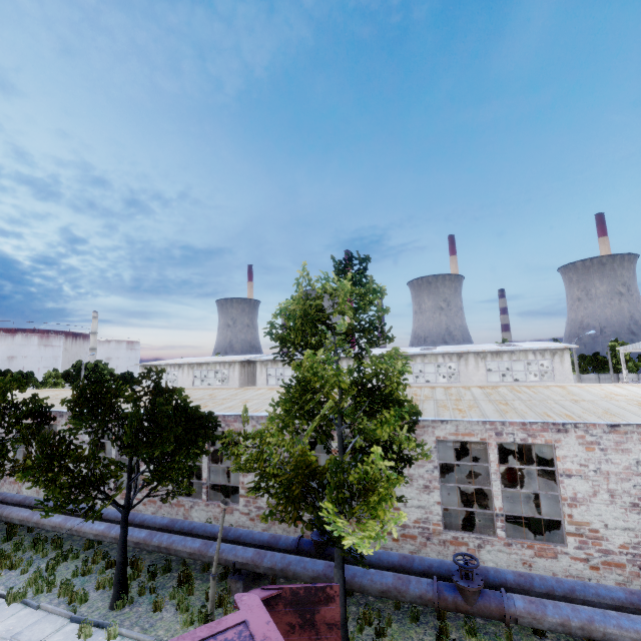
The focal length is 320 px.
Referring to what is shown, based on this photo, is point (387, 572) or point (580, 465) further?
point (580, 465)

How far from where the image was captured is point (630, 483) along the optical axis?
9805 millimetres

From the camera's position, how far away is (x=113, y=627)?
8.62 meters

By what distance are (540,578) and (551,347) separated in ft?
86.2

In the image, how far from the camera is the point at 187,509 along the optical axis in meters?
14.8

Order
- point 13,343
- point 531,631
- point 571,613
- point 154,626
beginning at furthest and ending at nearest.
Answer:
point 13,343, point 154,626, point 531,631, point 571,613

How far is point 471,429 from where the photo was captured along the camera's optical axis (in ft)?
37.4

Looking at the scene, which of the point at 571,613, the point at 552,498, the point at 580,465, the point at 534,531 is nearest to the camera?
the point at 571,613

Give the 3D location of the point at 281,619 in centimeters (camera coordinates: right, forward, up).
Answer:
(-69, 575, -537)

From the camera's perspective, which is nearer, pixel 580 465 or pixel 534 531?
pixel 580 465

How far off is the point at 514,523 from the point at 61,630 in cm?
1459

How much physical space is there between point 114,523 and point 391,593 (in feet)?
37.3

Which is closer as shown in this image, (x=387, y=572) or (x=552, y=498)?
(x=387, y=572)

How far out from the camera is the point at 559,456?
1046 cm

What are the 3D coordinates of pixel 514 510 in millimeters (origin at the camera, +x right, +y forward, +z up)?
(9056, 14977, -8869)

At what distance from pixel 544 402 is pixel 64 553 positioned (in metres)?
20.1

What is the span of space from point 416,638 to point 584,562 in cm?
598

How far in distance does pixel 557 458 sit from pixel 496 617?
517cm

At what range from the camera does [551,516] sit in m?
11.3

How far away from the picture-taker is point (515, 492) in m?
17.0

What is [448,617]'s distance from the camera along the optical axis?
8.96 meters

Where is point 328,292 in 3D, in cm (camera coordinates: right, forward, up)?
(20, 836, 72)

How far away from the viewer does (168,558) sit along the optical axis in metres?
12.2
